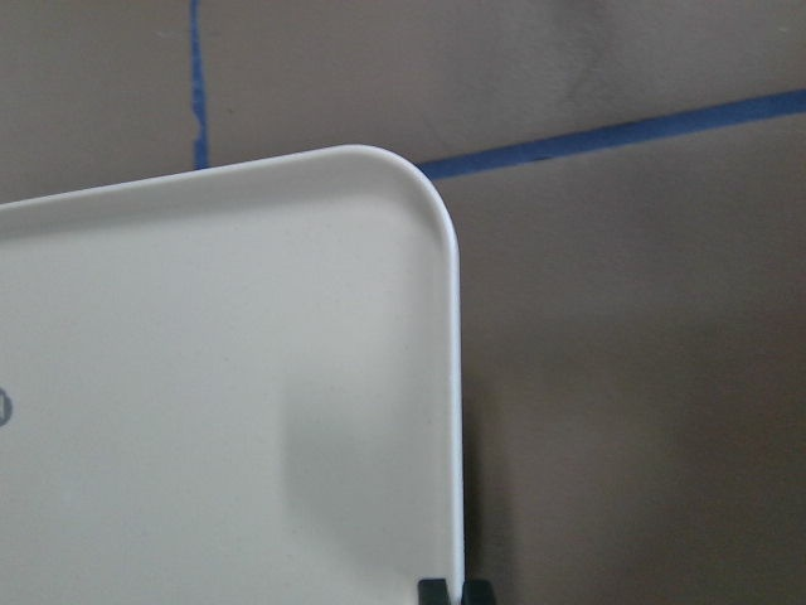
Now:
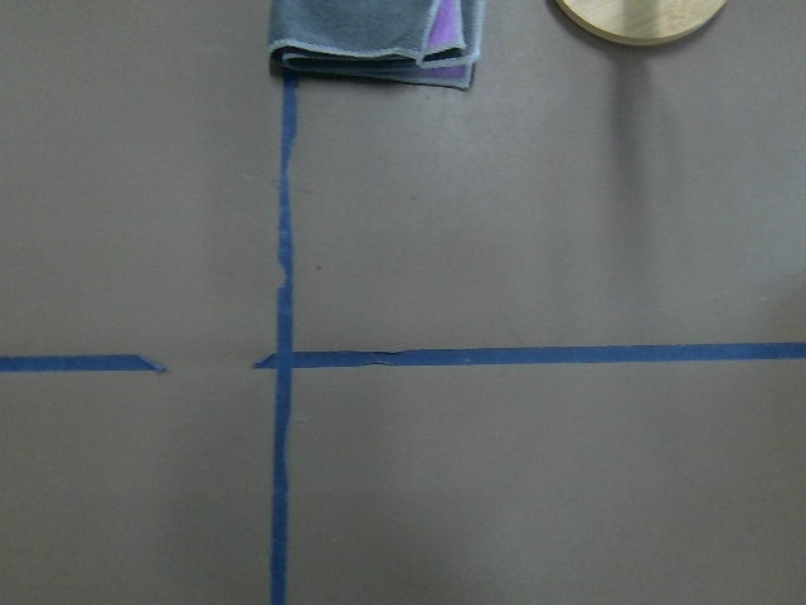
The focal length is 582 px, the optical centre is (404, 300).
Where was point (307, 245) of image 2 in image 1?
[220, 89]
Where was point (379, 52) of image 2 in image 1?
out of view
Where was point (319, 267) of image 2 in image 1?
[231, 110]
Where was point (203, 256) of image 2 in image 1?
[128, 123]
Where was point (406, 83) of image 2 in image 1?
out of view
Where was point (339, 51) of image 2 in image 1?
out of view
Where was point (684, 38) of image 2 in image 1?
out of view
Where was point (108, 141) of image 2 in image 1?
[51, 34]
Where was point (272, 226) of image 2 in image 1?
[187, 78]
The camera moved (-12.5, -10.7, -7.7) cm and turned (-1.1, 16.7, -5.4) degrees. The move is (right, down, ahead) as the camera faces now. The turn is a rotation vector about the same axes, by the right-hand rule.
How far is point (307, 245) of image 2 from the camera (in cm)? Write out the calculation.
Same point in image 1: (220, 89)
Lens distortion: small
Without the rotation = (220, 89) rotated by (1.1, -16.7, 5.4) degrees = (32, 16)
Disparity in x = 32 − 307 = -275 px
Pixels from centre = 32 − 404 = -372 px
Depth = (focal length × move right − pixels from centre × move ahead) ÷ disparity = (582 × (-12.5) − (-372) × (-7.7)) ÷ (-275) = (-7275 − 2864.4) ÷ (-275) = -10139.4 ÷ (-275) = 36.9 cm
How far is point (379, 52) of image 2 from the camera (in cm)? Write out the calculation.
Same point in image 1: out of view, so can't triangulate
Estimated depth ≈ 36.1 cm
